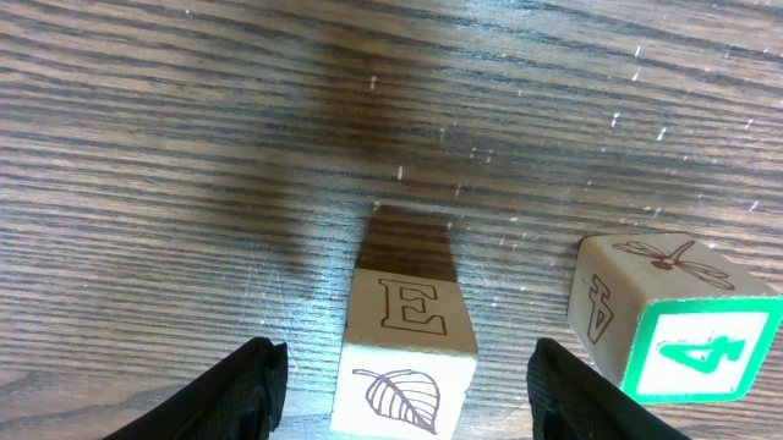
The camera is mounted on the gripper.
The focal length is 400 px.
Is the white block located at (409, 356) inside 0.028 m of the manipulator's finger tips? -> Yep.
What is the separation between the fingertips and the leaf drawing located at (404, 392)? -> 0.9 cm.
